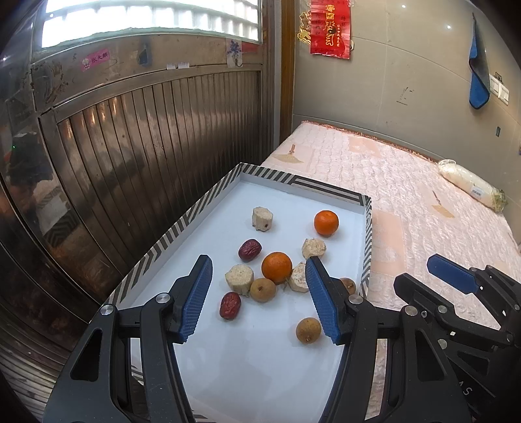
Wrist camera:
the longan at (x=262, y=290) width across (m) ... 0.026
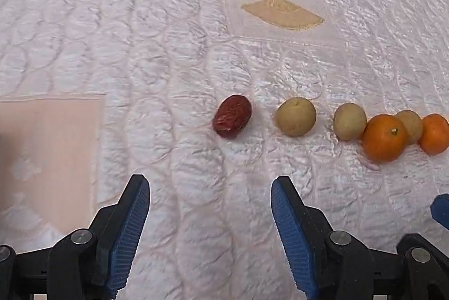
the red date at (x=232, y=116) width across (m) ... 0.019
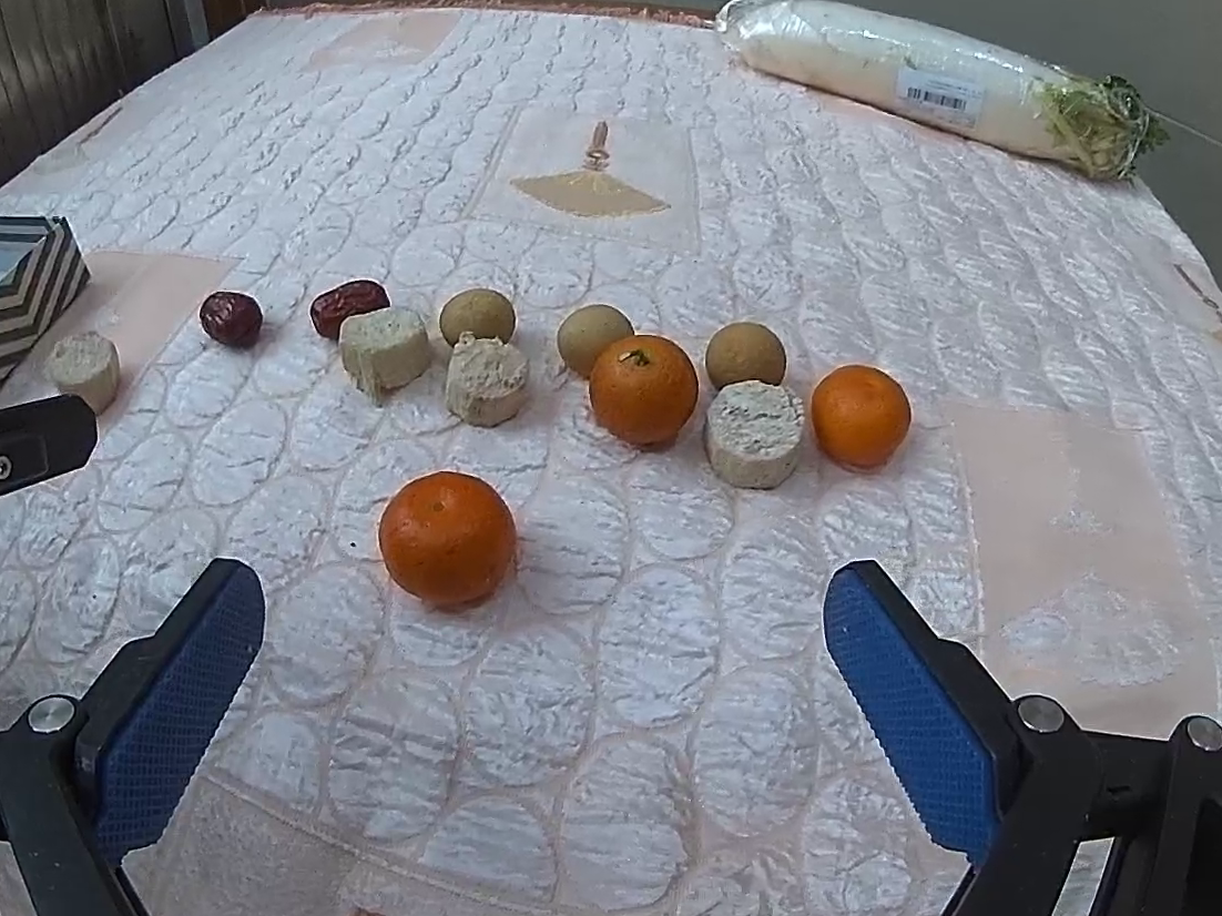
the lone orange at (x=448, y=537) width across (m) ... 0.035
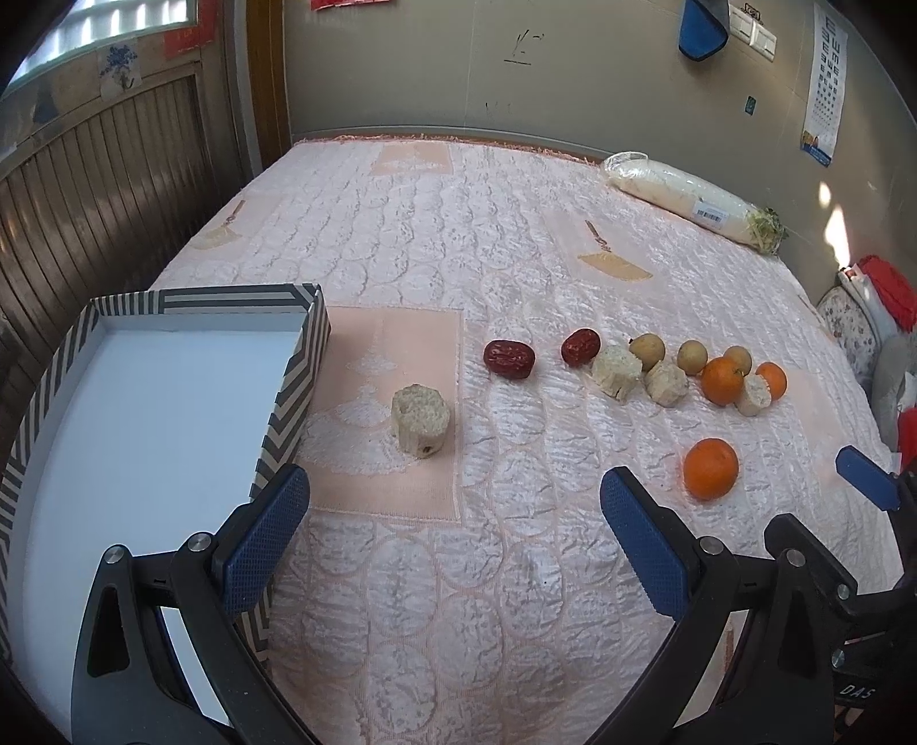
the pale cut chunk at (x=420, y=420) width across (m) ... 0.026
